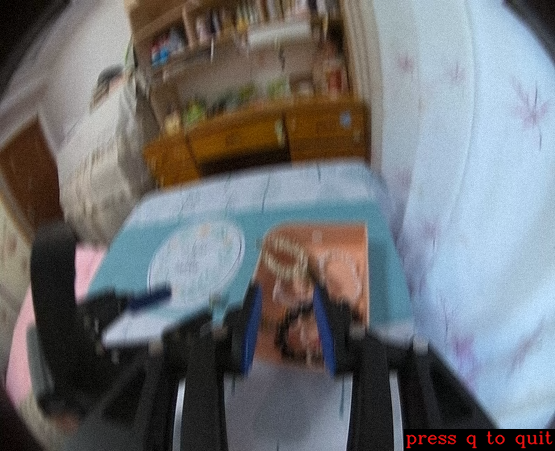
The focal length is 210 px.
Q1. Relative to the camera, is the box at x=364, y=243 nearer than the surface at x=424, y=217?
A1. yes

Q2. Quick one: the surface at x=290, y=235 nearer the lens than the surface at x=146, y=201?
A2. yes

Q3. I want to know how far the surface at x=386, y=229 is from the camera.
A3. 33.8 cm

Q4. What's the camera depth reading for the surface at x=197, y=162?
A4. 100.6 cm

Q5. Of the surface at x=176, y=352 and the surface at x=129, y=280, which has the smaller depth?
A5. the surface at x=176, y=352

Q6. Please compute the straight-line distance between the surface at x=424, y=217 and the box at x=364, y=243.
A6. 23.9 cm

